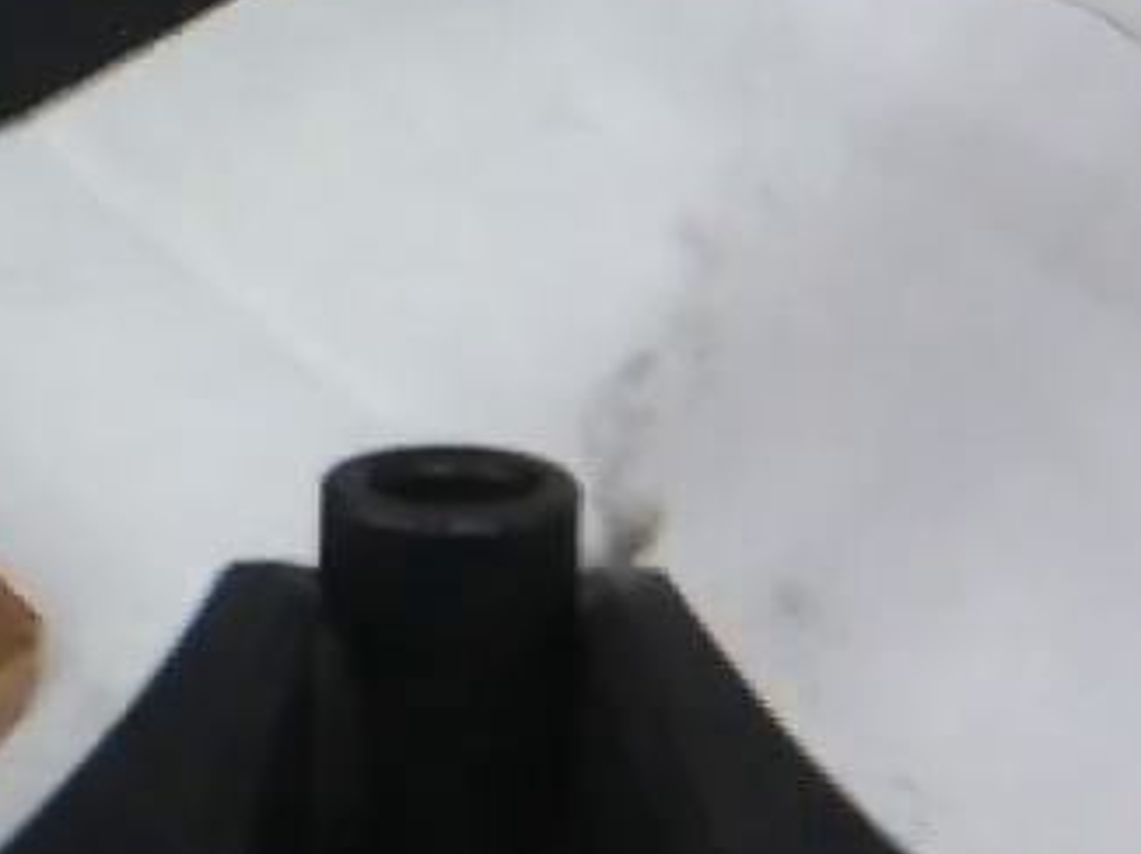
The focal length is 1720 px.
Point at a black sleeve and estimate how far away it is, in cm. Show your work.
Position in the image: (446, 764)
Endpoints: (321, 728), (573, 730)
Apparent span = sqrt((573 - 321)^2 + (730 - 728)^2) = 252 px
Actual span ≈ 1.6 cm
Depth = focal length * actual span / apparent span = 1720 * 1.6 / 252 = 10.9 cm
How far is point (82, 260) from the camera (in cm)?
57.4
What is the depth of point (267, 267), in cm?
59.0
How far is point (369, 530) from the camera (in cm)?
10.7
